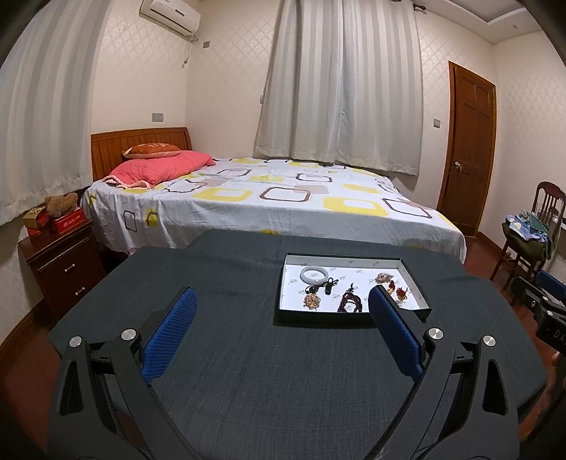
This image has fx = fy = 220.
I'd like the distance from the camera to the spot at pixel (195, 187). Answer in centimetres. Just the number. 107.1
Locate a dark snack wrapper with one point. Not in frame.
At which pixel can you see a black corded pendant, and how far away, in centimetres? (329, 283), 49.6 centimetres
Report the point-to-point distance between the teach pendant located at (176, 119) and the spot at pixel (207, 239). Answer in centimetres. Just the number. Can't see any teach pendant.
Where in the image can you see a shallow dark tray? (357, 257)
Point to a dark cloth table, then give the depth in centimetres. (248, 372), 28.6 centimetres
Who's farther from the camera here, the spot at pixel (252, 179) or the spot at pixel (276, 289)? spot at pixel (252, 179)
